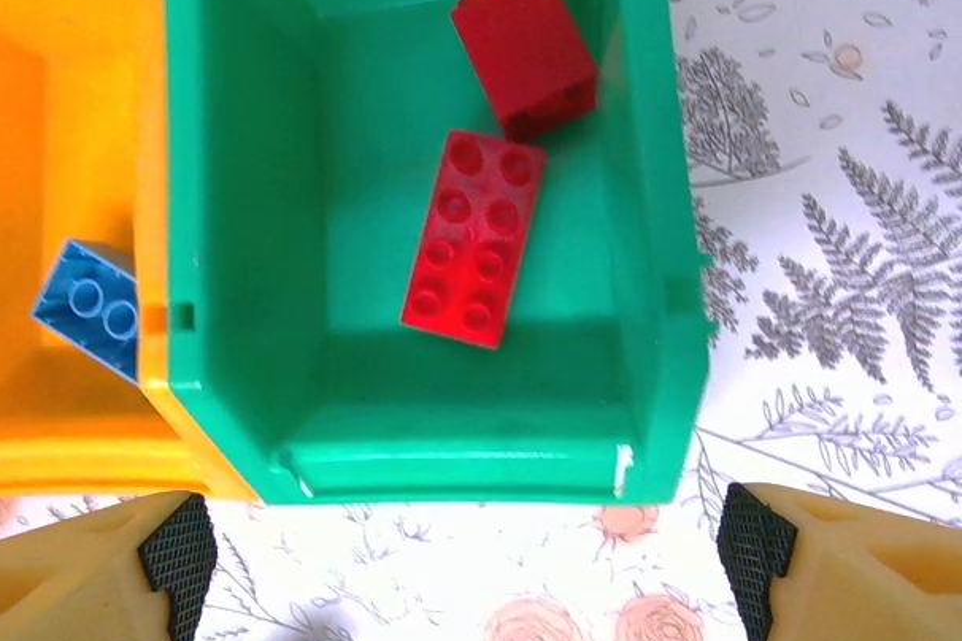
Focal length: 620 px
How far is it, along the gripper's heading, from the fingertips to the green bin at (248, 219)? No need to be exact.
3 inches.
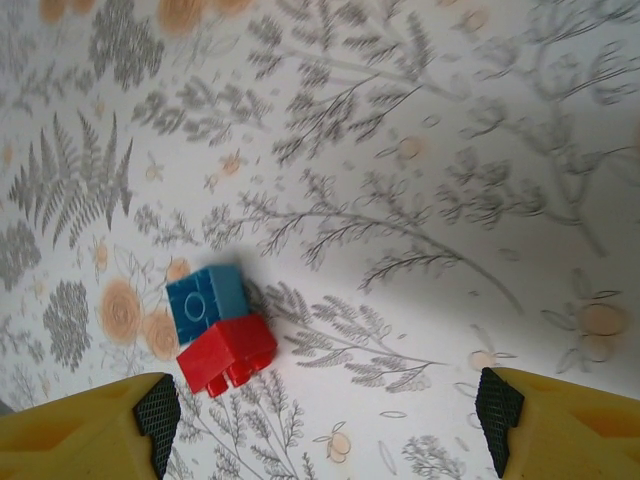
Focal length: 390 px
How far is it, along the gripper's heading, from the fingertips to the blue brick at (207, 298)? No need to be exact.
3 inches.
